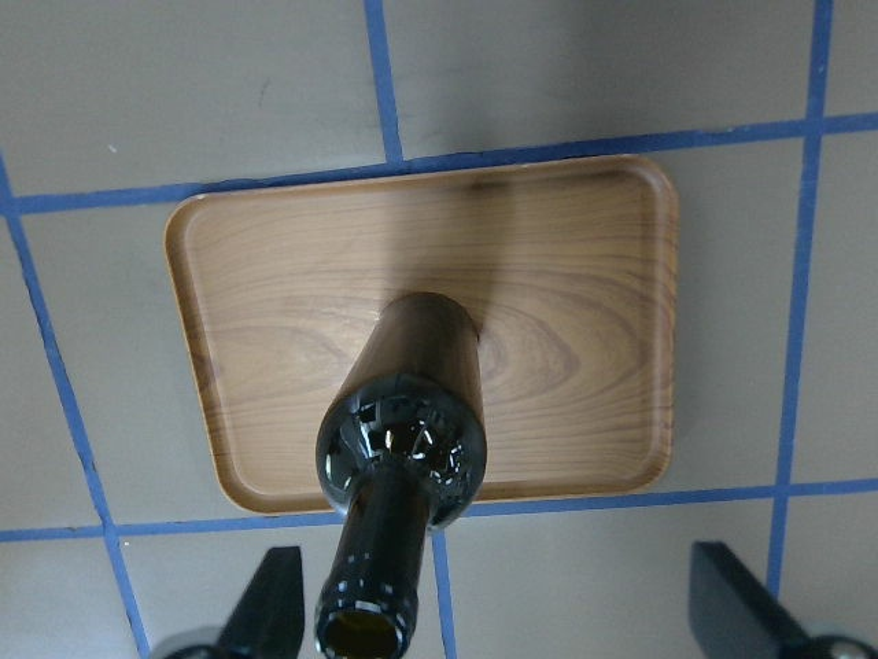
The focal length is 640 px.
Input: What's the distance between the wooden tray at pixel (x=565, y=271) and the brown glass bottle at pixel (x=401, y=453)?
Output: approx. 195 mm
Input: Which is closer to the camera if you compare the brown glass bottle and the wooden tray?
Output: the brown glass bottle
